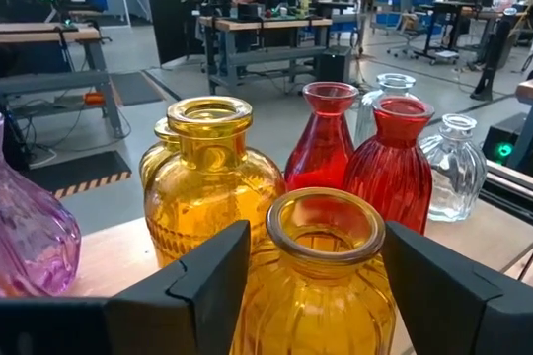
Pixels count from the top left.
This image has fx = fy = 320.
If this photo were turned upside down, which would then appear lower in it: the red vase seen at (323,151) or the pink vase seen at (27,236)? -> the red vase
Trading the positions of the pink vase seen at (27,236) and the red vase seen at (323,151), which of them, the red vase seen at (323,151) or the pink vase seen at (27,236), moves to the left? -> the red vase
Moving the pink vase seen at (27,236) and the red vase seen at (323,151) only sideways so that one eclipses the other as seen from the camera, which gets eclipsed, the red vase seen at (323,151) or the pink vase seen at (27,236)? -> the red vase
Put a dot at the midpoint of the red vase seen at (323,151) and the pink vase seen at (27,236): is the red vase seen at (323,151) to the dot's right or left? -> right
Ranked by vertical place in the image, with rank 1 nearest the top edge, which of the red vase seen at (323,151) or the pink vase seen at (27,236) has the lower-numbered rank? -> the red vase
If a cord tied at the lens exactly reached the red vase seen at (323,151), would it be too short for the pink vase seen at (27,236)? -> no
